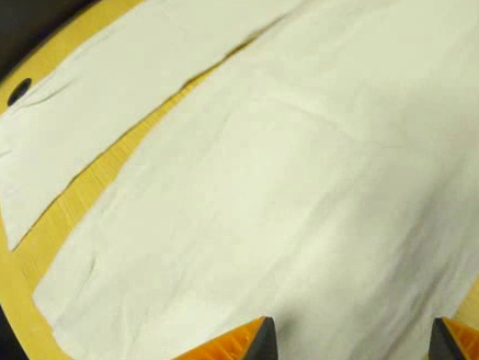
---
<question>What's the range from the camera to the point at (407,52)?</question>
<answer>about 8.6 inches</answer>
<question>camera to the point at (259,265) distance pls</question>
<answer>about 7.4 inches</answer>
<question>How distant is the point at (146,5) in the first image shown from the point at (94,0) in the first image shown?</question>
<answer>about 7.0 inches</answer>
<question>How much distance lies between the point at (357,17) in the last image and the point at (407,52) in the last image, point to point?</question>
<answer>about 2.6 inches</answer>
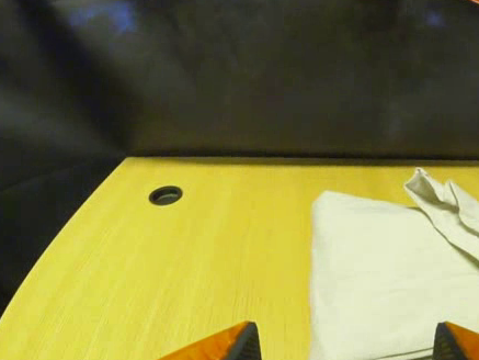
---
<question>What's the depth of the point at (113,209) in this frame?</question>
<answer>about 20.6 inches</answer>
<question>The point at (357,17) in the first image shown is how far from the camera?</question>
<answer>about 10.0 inches</answer>
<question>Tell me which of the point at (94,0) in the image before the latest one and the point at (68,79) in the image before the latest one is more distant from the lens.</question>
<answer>the point at (94,0) in the image before the latest one</answer>
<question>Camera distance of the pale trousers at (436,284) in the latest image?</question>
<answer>about 10.8 inches</answer>
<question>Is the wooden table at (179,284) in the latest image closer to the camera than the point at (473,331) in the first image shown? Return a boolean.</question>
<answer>false</answer>
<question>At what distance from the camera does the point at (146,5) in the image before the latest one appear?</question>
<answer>about 15.3 inches</answer>
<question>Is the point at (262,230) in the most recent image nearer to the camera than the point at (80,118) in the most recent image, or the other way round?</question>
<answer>the point at (262,230) in the most recent image</answer>
